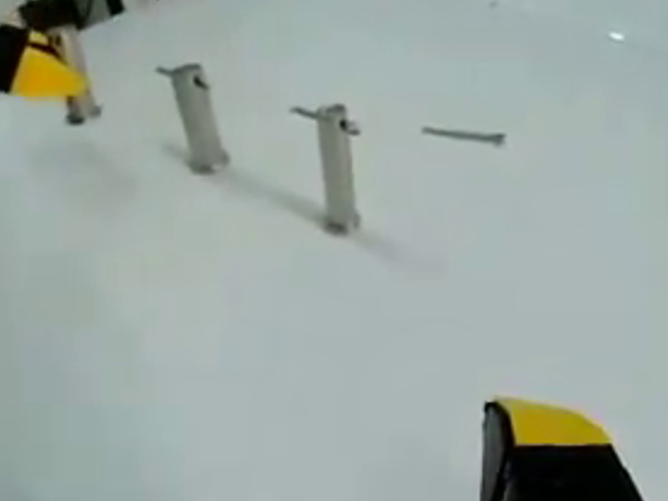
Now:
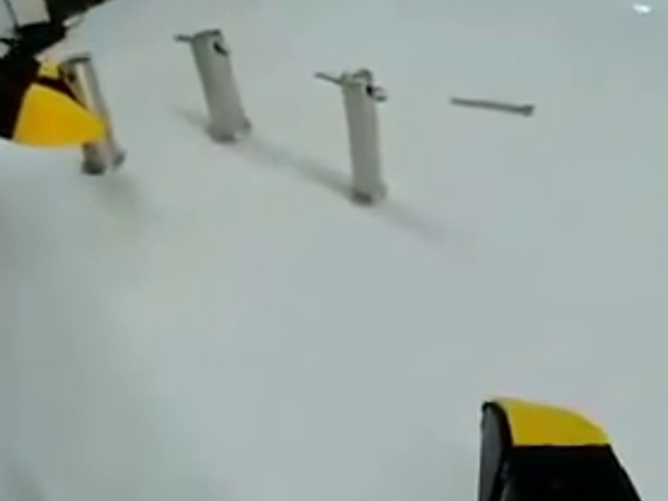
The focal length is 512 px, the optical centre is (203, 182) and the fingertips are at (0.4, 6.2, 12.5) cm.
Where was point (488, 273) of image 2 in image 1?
[459, 297]
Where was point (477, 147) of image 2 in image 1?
[452, 176]
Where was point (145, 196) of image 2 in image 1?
[128, 214]
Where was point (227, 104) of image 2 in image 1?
[206, 136]
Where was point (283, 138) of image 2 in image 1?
[259, 169]
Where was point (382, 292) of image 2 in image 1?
[356, 316]
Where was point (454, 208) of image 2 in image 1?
[426, 235]
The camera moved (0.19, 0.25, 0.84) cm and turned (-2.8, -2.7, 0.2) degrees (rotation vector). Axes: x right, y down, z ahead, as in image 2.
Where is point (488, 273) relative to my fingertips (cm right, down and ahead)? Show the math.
Match in image 1: (459, 297)
Lens distortion: too large to triangulate
Depth by eye: about 17.8 cm
Right of the camera: about 11.3 cm
Down from the camera: about 3.6 cm
From the fingertips = (right, down, depth) - fingertips = (11.3, 3.6, 17.8) - (0.4, 6.2, 12.5) = (10.9, -2.6, 5.3) cm
Would the fingertips close on that exact spot? no
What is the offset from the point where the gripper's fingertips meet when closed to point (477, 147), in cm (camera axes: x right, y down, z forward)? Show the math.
Match in image 1: (452, 176)
Lens distortion: too large to triangulate
Depth by eye: about 23.8 cm
Right of the camera: about 14.2 cm
Down from the camera: about -1.8 cm
From the fingertips = (right, down, depth) - fingertips = (14.2, -1.8, 23.8) - (0.4, 6.2, 12.5) = (13.8, -8.0, 11.3) cm
Would the fingertips close on that exact spot? no
